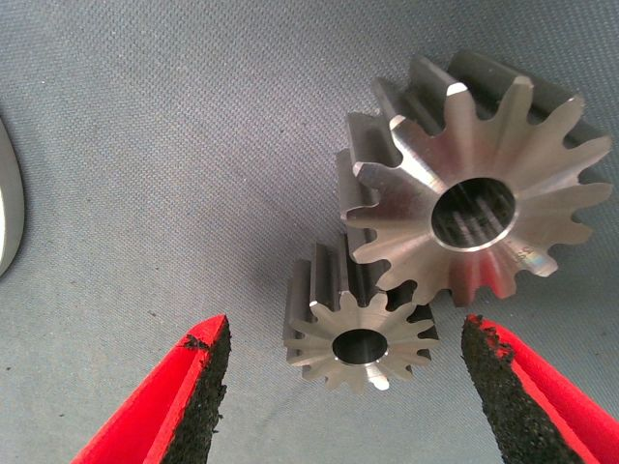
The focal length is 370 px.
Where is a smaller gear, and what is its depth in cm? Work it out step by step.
Pixel: (360, 340)
Opposite edges: (290, 281), (410, 370)
Size in pixels = √((410 - 290)² + (370 - 281)²) = 149 px
Physical size ≈ 4.1 cm
Depth = focal length · physical size / size in pixels = 370 · 4.1 / 149 = 10.2 cm
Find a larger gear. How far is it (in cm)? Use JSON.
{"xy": [475, 217], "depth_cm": 7.4}
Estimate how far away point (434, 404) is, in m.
0.154
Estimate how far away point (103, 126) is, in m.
0.093
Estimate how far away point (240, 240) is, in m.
0.112
